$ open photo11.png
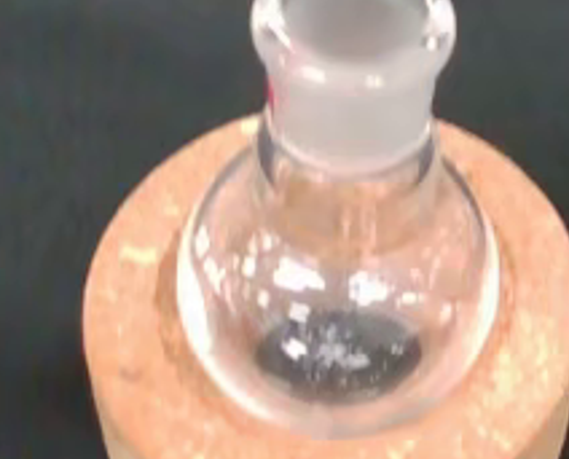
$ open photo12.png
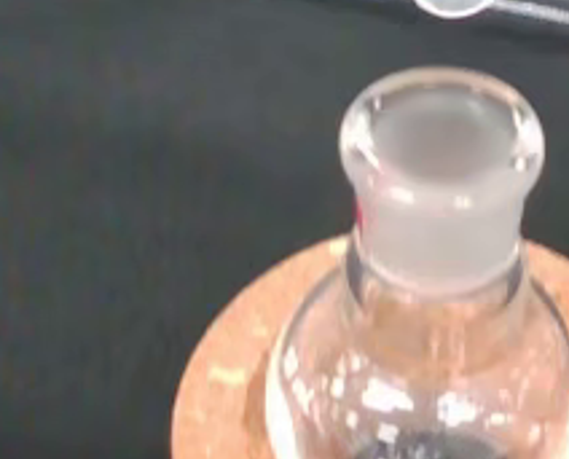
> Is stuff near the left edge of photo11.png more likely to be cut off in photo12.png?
no
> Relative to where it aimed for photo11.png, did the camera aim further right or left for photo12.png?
left
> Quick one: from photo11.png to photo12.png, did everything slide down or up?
down
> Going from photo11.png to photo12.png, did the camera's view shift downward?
no
